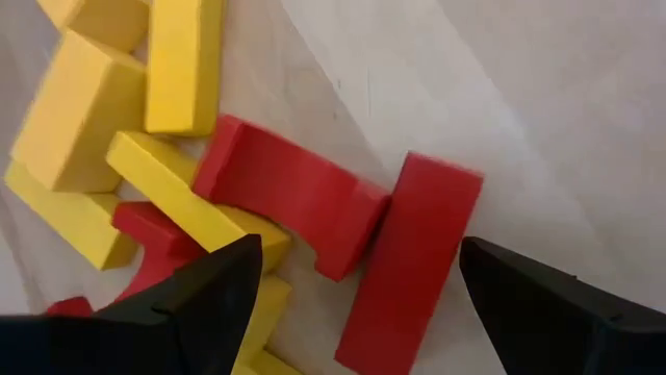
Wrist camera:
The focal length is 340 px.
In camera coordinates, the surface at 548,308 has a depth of 7 cm.
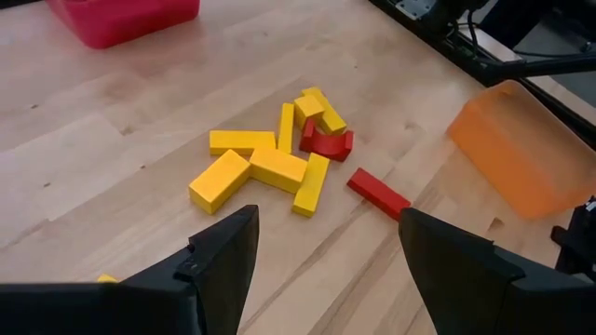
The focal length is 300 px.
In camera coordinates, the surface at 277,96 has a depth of 42 cm.
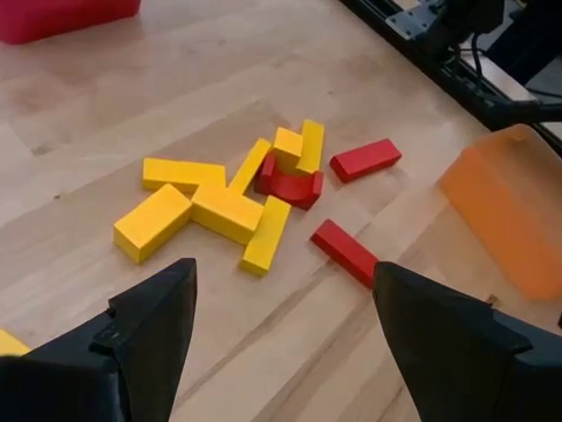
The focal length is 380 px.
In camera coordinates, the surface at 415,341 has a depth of 9 cm.
